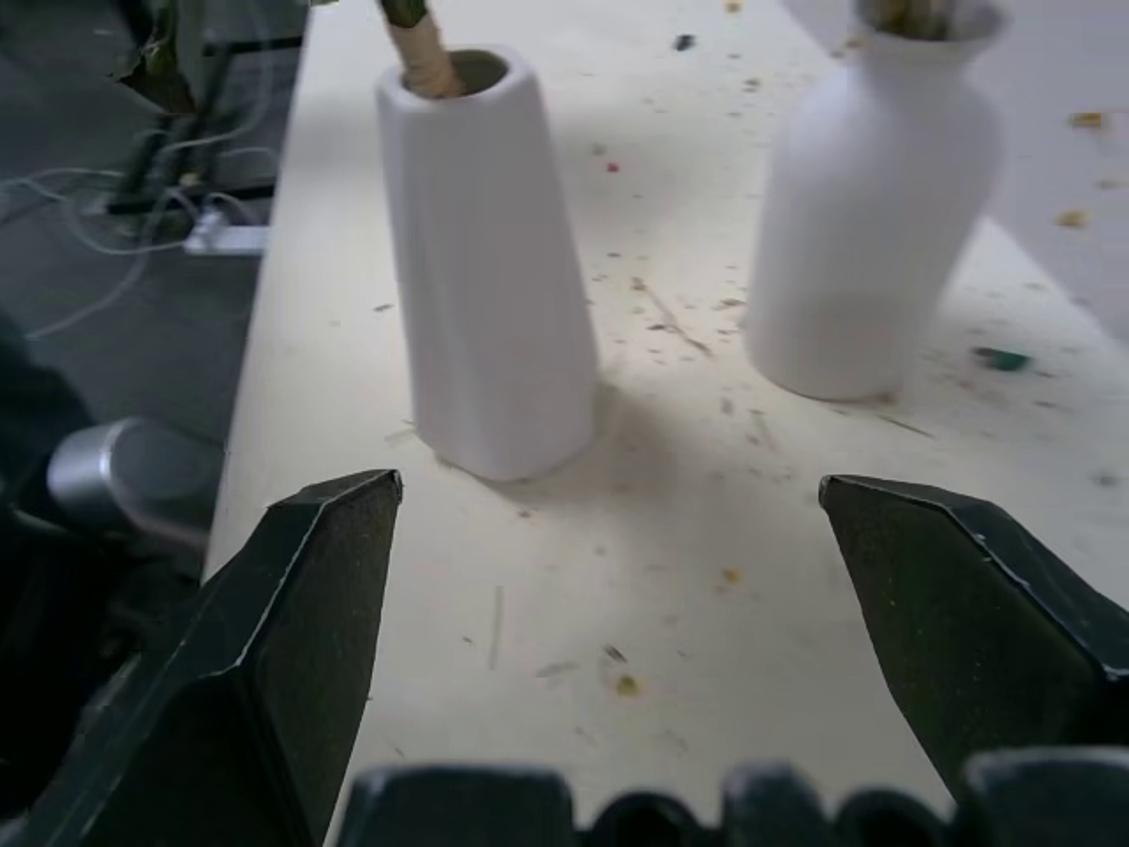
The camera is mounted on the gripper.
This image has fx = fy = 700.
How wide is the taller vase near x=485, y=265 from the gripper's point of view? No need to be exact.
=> I'd put it at 5 cm.
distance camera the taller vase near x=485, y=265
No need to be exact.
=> It's roughly 19 cm from the lens.
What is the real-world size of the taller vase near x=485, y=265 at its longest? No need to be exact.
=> It's 13 cm long.
